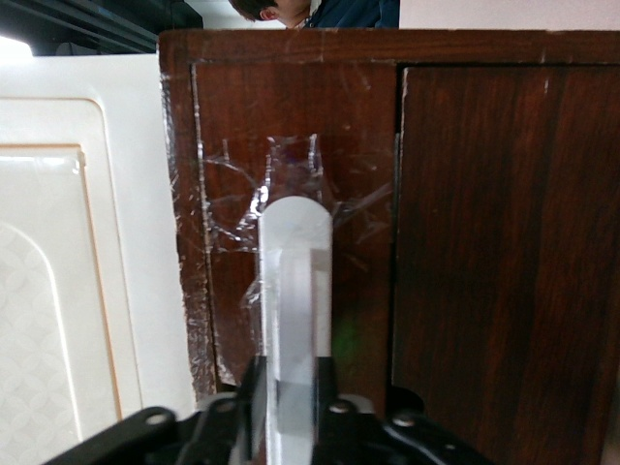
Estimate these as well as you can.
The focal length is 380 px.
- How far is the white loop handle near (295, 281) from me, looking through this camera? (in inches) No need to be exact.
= 5
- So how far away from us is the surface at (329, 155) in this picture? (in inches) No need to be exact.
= 6
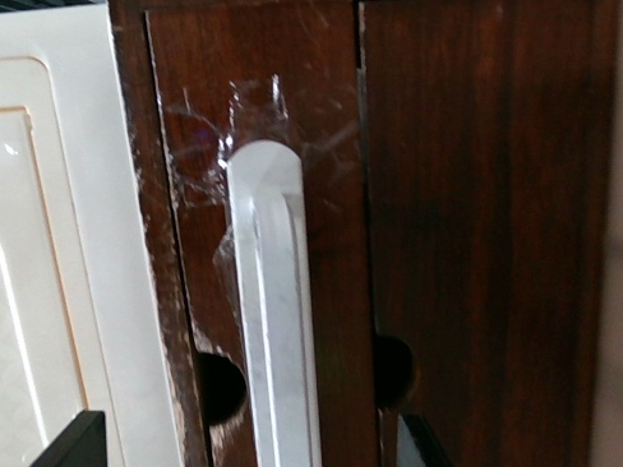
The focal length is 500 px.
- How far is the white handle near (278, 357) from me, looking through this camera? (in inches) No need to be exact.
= 7
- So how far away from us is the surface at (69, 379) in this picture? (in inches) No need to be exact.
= 9
